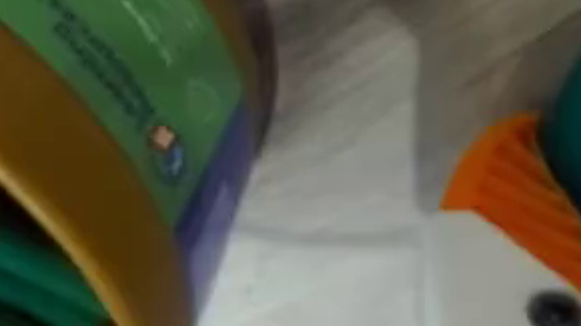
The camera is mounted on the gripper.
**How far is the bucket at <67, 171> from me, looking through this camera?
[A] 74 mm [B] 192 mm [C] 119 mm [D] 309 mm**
[C]

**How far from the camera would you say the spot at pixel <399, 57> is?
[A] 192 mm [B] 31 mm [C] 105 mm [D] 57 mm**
[A]

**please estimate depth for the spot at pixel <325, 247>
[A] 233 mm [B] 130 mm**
[A]

